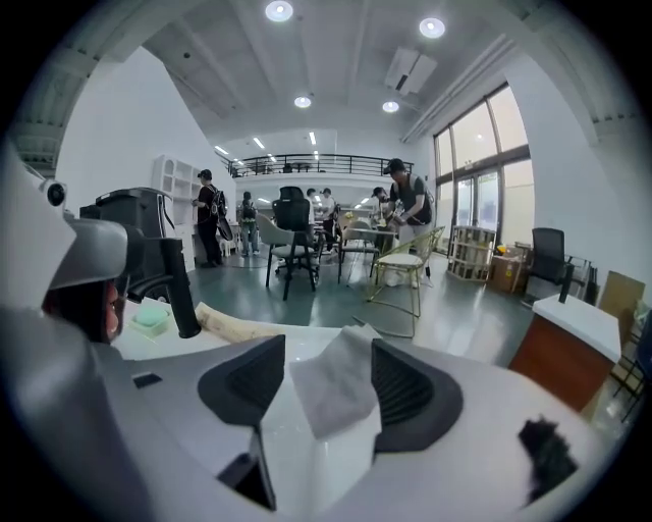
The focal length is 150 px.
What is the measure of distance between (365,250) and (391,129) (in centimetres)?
634.8

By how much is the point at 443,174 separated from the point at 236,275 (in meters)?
6.18

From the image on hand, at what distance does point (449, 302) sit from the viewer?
1368mm

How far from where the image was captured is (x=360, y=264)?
9.184 feet

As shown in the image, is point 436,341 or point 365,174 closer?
point 436,341

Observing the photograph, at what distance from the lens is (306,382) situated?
16.0 centimetres

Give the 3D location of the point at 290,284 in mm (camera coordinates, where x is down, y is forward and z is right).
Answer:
(250, 1724, -439)

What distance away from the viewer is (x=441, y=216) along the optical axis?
4.26m

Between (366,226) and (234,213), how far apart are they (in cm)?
378.6

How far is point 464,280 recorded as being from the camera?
2.02m

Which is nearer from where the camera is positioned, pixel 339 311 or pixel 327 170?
pixel 339 311

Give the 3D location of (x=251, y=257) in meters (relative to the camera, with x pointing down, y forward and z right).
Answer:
(-0.125, 3.088, -1.675)

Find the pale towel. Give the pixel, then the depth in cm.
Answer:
(331, 397), 14.2 cm

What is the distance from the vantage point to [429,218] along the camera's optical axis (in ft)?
4.87

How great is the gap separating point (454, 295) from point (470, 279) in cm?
99.3

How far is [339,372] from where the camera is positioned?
0.17 m

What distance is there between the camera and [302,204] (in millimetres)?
1643

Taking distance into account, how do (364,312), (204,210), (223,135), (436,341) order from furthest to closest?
(223,135) > (204,210) > (364,312) > (436,341)
